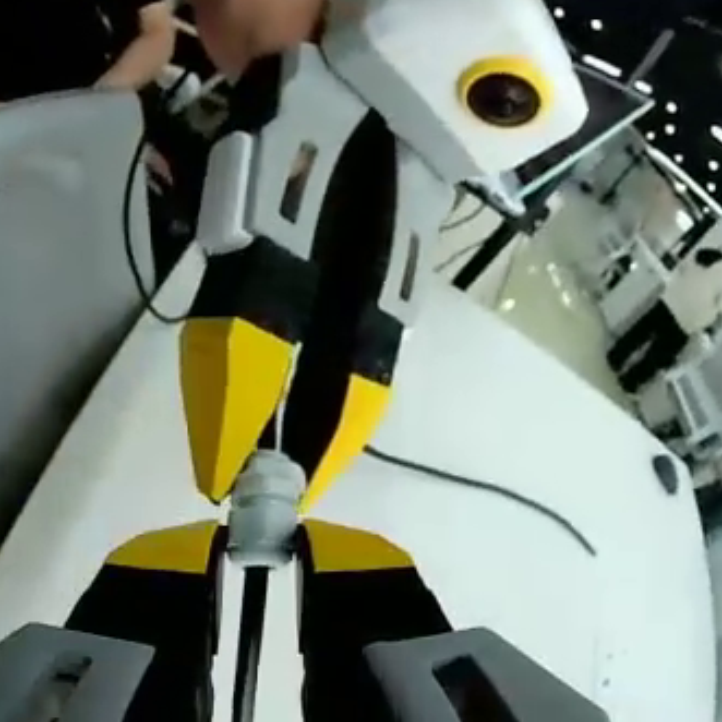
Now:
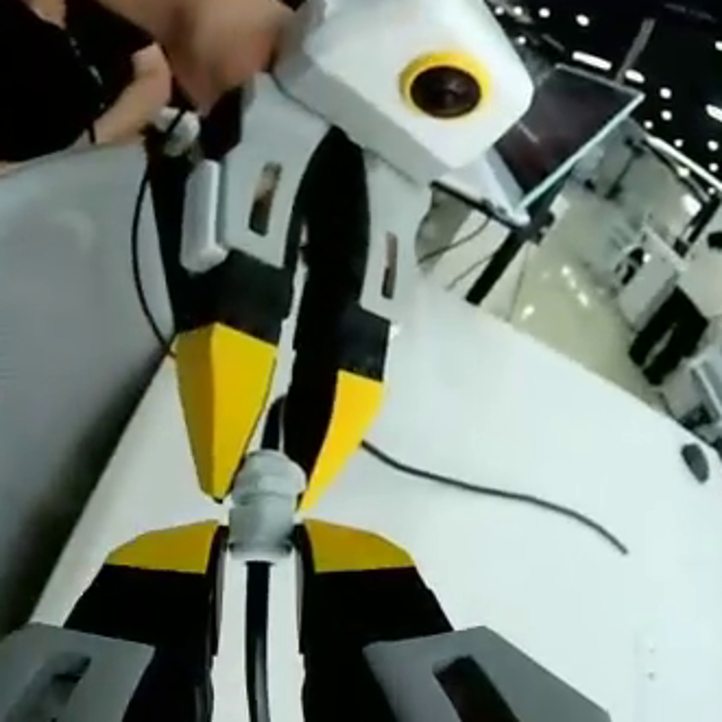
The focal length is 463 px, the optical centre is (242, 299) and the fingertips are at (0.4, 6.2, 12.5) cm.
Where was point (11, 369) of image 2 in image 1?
out of view
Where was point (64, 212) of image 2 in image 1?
[53, 156]
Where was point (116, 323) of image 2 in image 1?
[98, 277]
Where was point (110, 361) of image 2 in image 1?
[88, 313]
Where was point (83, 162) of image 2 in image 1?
[76, 105]
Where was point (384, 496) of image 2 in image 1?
[357, 478]
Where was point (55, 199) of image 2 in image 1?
[45, 141]
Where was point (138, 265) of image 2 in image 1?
[128, 219]
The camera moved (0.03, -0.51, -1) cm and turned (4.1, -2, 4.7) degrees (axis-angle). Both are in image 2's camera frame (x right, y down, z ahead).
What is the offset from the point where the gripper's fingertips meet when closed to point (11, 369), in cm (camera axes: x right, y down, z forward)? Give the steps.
Match in image 1: out of view, so can't triangulate
Depth by eye ≈ 25.1 cm
Right of the camera ≈ -13.8 cm
Down from the camera ≈ 4.2 cm
Offset = (right, down, depth) - fingertips = (-13.8, 4.2, 25.1) - (0.4, 6.2, 12.5) = (-14.2, -2.0, 12.6) cm
Between the fingers? no
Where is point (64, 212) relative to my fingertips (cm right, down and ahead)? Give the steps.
Match in image 1: (53, 156)
Lens distortion: too large to triangulate
Depth by eye ≈ 27.1 cm
Right of the camera ≈ -11.1 cm
Down from the camera ≈ -5.4 cm
Offset = (right, down, depth) - fingertips = (-11.1, -5.4, 27.1) - (0.4, 6.2, 12.5) = (-11.5, -11.6, 14.6) cm
Between the fingers? no
